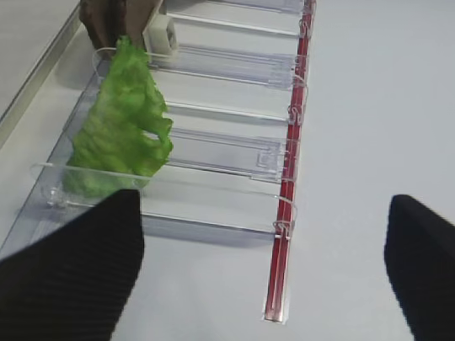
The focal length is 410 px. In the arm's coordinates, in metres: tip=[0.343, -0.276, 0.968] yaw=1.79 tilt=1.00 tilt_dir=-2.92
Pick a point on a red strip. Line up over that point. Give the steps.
Red strip: at (274, 308)
Going straight down, the gripper lands at: (264, 326)
Gap right in the image: about 0.007 m
Gap up in the image: about 0.011 m
Image right, in the arm's axes = (cos(yaw), sin(yaw)) = (cos(1.79), sin(1.79)) = (-0.217, 0.976)
Image up, in the arm's axes = (-sin(yaw), cos(yaw)) = (-0.976, -0.217)
Move = gap right * image right + gap up * image up = 0.007 * (-0.217, 0.976) + 0.011 * (-0.976, -0.217) = (-0.012, 0.004) m
Goal = tip + move = (0.343, -0.276) + (-0.012, 0.004) = (0.331, -0.272) m
Distance to move = sqrt((-0.012)^2 + 0.004^2) = 0.013 m
Already lined up (within 0.02 m)? 0.013 < 0.02, so yes
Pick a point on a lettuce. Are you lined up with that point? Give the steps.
Lettuce: at (122, 136)
Going straight down, the gripper lands at: (264, 326)
Gap right in the image: about -0.098 m
Gap up in the image: about 0.108 m
Image right, in the arm's axes = (cos(yaw), sin(yaw)) = (cos(1.79), sin(1.79)) = (-0.217, 0.976)
Image up, in the arm's axes = (-sin(yaw), cos(yaw)) = (-0.976, -0.217)
Move = gap right * image right + gap up * image up = -0.098 * (-0.217, 0.976) + 0.108 * (-0.976, -0.217) = (-0.084, -0.119) m
Goal = tip + move = (0.343, -0.276) + (-0.084, -0.119) = (0.259, -0.395) m
Distance to move = sqrt((-0.084)^2 + (-0.119)^2) = 0.146 m
Lined up (within 0.02 m)? 0.146 >= 0.02, so no
